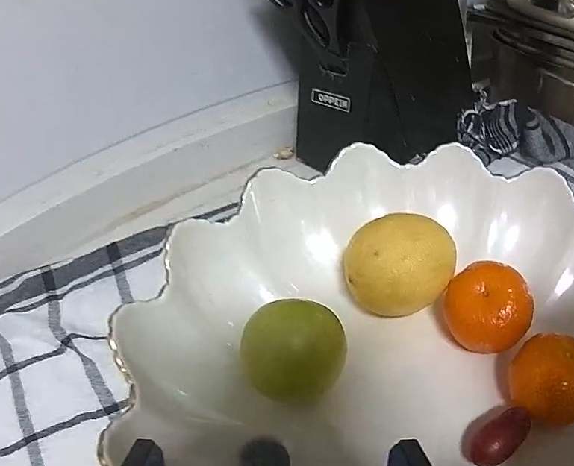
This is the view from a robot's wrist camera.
Q: Say whether the spot at (32, 435) sits closer to the lens than the red grape at (495, 435) does.
A: No.
Q: So how far is the yellow lemon at (398, 265) from the red grape at (495, 435)? Report lengths in cm. Leave out the unit.
A: 9.4
Q: Need the farther of the small dark blue berry at (263, 458) and the yellow lemon at (398, 265) from the camera.
A: yellow lemon
Q: Estimate the distance that separates the small dark blue berry at (263, 458) and the white scalloped ceramic bowl at (430, 199). Report lengths in cm. Leave out the unit.
A: 18.4
Q: What's the depth to the white scalloped ceramic bowl at (430, 199)? Report lengths in cm. Leave out the unit.
A: 27.8
Q: what depth is the round green fruit at (294, 350) at
Report lengths in cm. Leave out the unit.
A: 19.0
Q: Identify whichever of the spot at (507, 278) and the spot at (316, 189) lies farther from the camera.
A: spot at (316, 189)
